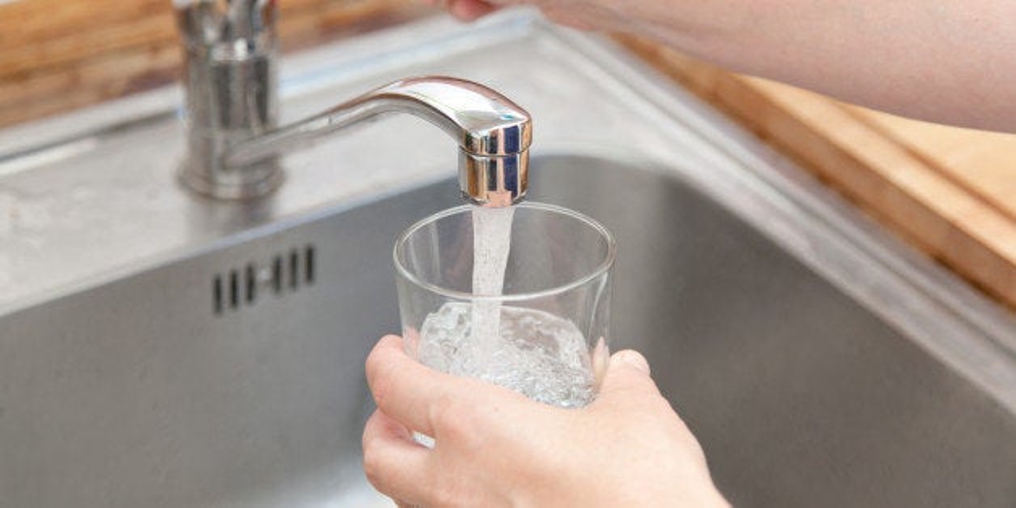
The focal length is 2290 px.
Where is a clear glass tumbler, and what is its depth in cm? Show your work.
Location: (516, 311)
Edges: (395, 253), (605, 335)
Span in pixels = √((605 − 395)² + (335 − 253)²) = 225 px
Actual span ≈ 8.5 cm
Distance = focal length × actual span ÷ span in pixels = 2290 × 8.5 ÷ 225 = 86.5 cm
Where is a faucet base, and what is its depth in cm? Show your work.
Location: (233, 180)
Edges: (180, 182), (283, 180)
Span in pixels = √((283 − 180)² + (182 − 180)²) = 103 px
Actual span ≈ 5.0 cm
Distance = focal length × actual span ÷ span in pixels = 2290 × 5.0 ÷ 103 = 111.2 cm
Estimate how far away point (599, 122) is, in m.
1.201
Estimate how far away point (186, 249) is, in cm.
106.5
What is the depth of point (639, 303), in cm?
117.7
